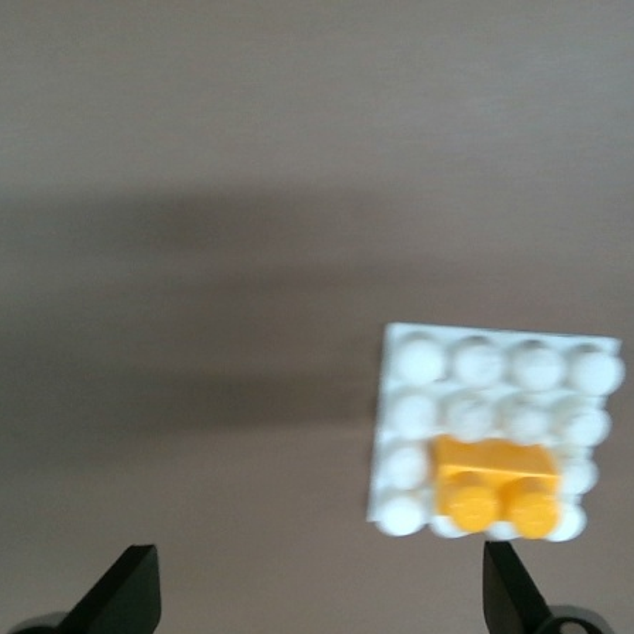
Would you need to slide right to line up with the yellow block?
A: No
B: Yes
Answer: B
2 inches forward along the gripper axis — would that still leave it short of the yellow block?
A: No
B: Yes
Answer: B
